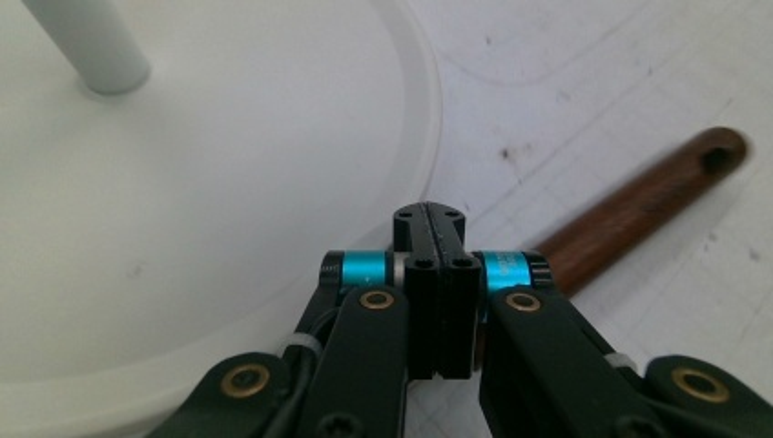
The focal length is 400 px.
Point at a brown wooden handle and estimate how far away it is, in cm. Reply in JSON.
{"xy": [604, 232], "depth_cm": 12.4}
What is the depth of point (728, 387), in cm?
5.3
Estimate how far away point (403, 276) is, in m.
0.077
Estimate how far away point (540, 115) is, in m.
0.152
